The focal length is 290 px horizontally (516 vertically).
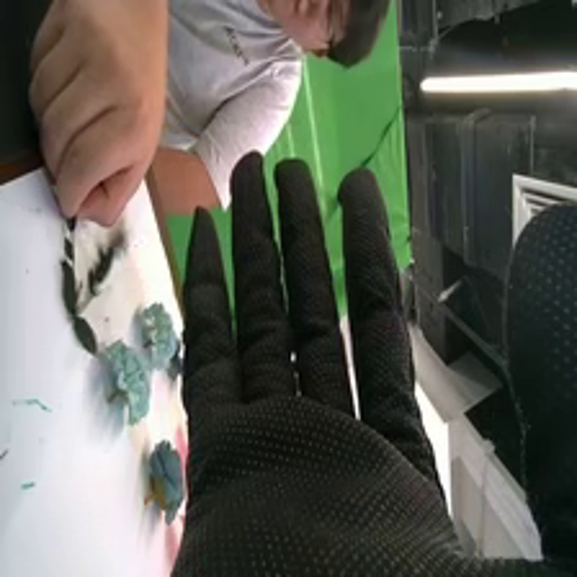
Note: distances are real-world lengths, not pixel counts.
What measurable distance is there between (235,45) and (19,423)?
565mm

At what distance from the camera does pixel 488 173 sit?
1841 millimetres

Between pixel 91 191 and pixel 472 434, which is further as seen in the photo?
pixel 472 434

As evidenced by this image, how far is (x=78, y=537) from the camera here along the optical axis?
0.609 ft

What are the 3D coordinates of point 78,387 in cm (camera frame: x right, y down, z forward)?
(-15.4, 4.1, 20.9)

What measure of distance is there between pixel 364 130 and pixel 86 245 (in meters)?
1.269

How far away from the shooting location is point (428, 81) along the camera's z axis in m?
2.016

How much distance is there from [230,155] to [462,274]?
2182mm

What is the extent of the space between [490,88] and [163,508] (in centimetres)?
188.7

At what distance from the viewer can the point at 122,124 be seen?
0.705 ft

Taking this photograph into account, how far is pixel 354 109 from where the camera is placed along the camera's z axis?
1.323 m

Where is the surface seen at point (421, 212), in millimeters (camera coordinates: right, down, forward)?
(1086, -348, 2425)

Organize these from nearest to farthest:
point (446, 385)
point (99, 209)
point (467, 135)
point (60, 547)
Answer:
point (60, 547) < point (99, 209) < point (467, 135) < point (446, 385)

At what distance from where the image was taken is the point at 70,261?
225mm

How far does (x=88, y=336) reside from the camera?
231 mm

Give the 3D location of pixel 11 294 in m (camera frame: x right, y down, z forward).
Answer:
(-0.163, 0.003, 0.169)

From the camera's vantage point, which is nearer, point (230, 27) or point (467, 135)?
point (230, 27)

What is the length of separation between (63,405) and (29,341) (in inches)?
1.25

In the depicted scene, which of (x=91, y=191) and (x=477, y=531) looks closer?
(x=91, y=191)

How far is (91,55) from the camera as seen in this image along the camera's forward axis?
20.4cm

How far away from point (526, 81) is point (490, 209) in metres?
0.581

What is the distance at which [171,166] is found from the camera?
0.596 meters

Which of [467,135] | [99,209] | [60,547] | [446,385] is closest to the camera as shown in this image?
[60,547]
